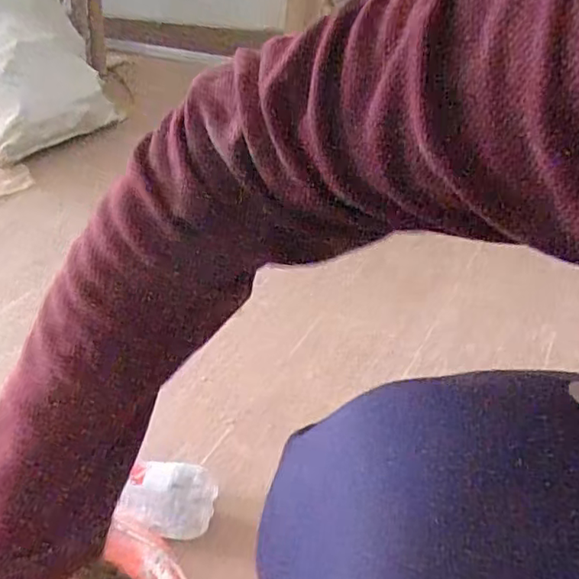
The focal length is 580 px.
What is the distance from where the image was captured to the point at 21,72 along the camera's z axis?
3.677ft

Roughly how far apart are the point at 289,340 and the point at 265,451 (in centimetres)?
14.4

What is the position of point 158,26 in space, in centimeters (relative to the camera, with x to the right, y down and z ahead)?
(-35.6, -71.4, 151.9)

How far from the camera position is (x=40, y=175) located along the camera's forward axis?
3.825 ft

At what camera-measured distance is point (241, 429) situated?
2.284 ft

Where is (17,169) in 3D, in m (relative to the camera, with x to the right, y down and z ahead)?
(-0.543, -0.240, 1.137)

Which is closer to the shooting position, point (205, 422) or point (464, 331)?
point (205, 422)

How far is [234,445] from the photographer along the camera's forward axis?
68.2 centimetres

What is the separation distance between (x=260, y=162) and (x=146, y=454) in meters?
0.504

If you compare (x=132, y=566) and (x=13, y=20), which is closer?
(x=132, y=566)

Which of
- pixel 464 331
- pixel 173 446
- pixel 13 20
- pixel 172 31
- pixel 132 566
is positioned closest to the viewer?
pixel 132 566

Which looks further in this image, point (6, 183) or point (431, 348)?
point (6, 183)

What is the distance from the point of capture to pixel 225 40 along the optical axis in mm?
1574

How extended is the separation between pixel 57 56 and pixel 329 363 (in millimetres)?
856

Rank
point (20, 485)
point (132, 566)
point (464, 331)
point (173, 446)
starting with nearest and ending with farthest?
point (20, 485)
point (132, 566)
point (173, 446)
point (464, 331)

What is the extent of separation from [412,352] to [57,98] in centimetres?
89.3

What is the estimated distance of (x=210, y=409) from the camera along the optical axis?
69.8cm

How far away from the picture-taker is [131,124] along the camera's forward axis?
128.6cm

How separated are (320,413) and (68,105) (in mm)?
881

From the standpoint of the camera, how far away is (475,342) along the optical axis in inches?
30.20

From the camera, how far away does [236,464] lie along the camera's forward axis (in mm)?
665

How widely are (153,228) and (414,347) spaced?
0.565 metres

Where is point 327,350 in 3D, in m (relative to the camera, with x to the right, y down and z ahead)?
(0.048, 0.077, 0.764)
